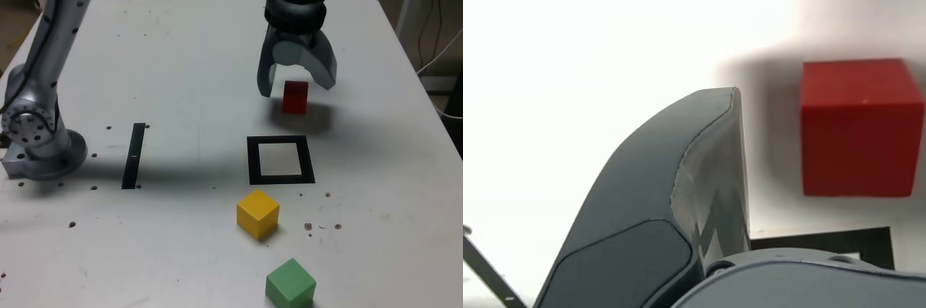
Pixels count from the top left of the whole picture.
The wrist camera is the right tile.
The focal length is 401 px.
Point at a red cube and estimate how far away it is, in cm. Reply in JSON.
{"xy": [862, 125], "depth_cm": 13.0}
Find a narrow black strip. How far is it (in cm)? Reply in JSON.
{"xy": [478, 266], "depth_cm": 28.5}
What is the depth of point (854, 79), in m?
0.145
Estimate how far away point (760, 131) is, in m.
0.189
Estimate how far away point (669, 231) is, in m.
0.072
